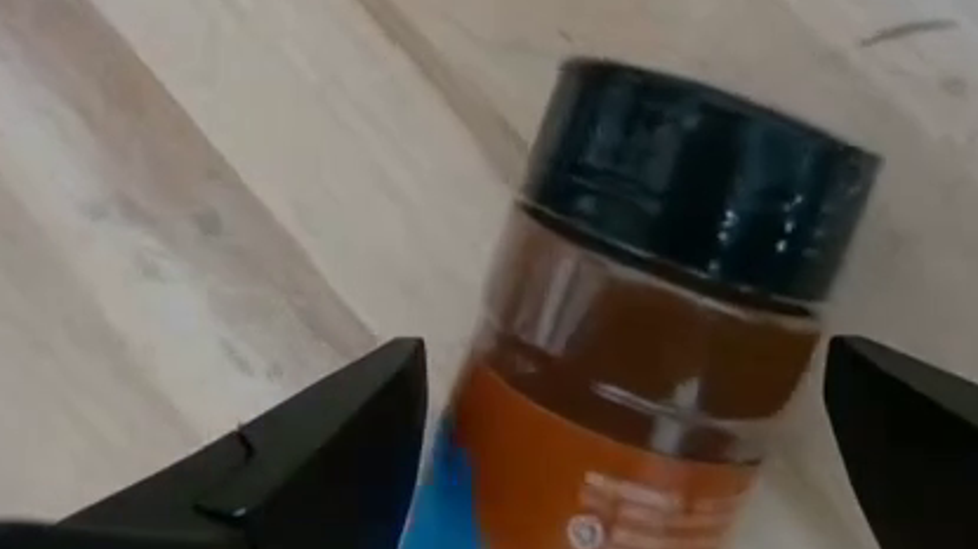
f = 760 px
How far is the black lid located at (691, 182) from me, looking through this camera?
8.3 cm or so.

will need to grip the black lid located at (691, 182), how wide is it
Close to 2.1 cm.

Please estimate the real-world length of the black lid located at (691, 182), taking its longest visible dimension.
It comes to about 3.9 cm.

